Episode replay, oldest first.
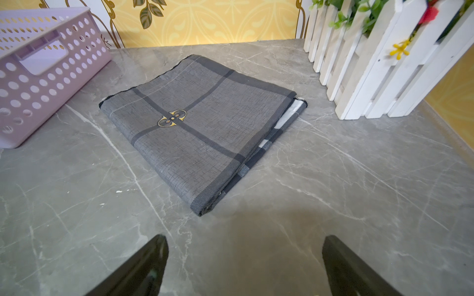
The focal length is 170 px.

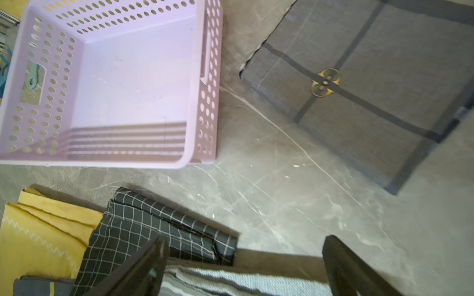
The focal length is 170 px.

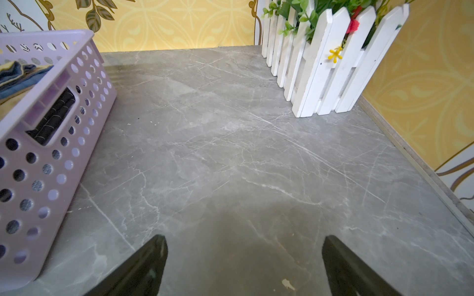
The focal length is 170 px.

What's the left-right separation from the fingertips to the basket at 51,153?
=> 162 millimetres to the left.
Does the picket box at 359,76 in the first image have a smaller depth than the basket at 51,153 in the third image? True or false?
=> False.
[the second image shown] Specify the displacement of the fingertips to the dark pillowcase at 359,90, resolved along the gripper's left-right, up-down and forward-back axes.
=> 144 millimetres to the right, then 57 millimetres up, then 150 millimetres forward.
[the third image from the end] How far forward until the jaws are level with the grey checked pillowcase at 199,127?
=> 156 millimetres.
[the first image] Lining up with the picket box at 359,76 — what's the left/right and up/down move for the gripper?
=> 132 millimetres to the right, then 72 millimetres up.
